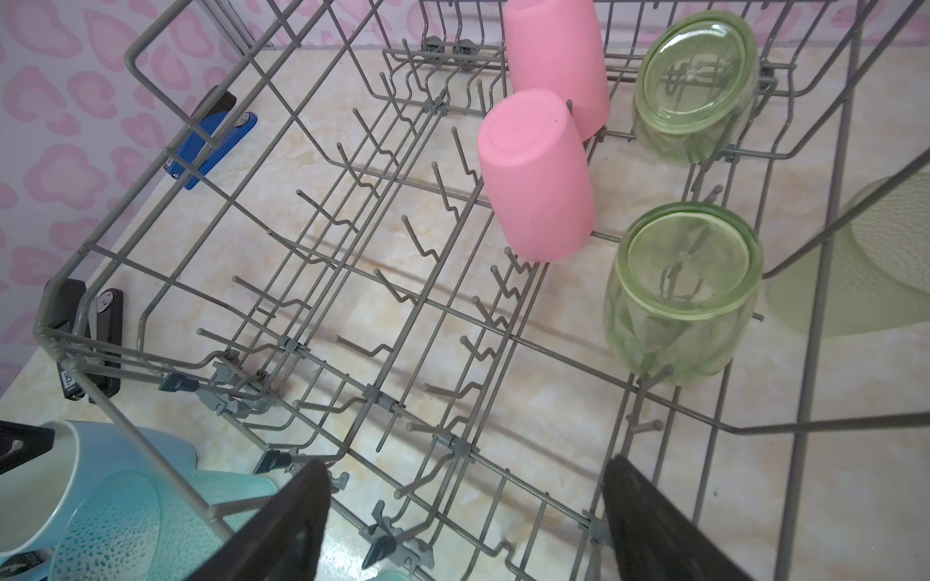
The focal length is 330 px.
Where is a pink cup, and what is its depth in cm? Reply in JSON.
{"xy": [531, 152], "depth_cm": 19.3}
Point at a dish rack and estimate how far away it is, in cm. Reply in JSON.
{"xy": [447, 73], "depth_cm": 45.5}
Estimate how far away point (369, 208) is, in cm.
40.1
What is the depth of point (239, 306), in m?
0.392
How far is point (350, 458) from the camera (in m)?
0.295
